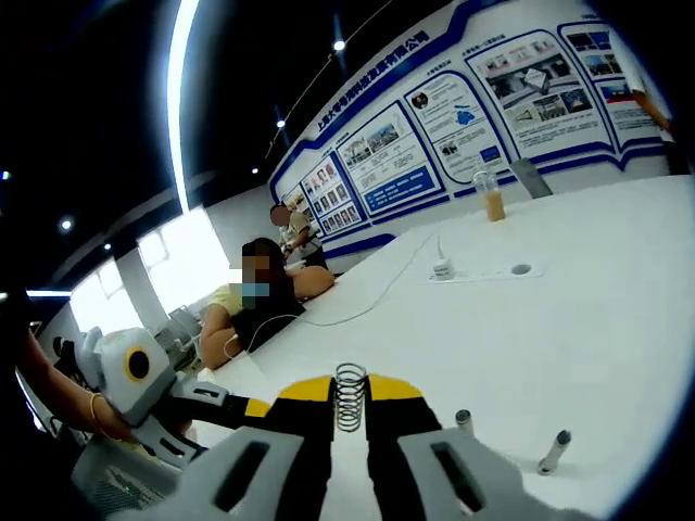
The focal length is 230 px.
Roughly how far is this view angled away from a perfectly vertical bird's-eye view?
80°
